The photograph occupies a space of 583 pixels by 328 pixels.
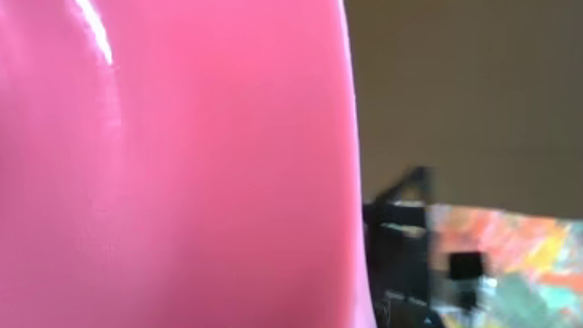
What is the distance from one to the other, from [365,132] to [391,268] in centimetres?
58.3

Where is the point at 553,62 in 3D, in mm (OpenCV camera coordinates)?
(480, -186, 880)

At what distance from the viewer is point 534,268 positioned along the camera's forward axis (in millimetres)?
2535

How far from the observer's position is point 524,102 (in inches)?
36.10

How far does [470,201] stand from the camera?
1022 mm

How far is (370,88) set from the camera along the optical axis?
97.5 cm

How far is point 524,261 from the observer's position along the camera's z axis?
253.7 centimetres

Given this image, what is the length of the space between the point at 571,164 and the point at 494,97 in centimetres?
20.9

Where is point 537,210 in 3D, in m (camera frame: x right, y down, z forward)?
(0.503, 0.098, 0.997)

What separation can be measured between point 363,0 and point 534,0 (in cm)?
30.6

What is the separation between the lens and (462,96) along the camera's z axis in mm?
939

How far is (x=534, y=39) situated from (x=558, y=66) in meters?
0.069

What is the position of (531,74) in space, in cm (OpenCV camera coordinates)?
(44.3, -16.7, 89.6)

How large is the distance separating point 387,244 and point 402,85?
53.0cm

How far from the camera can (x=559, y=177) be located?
0.959 meters

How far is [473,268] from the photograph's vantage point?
1.597ft

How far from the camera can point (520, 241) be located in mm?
2524
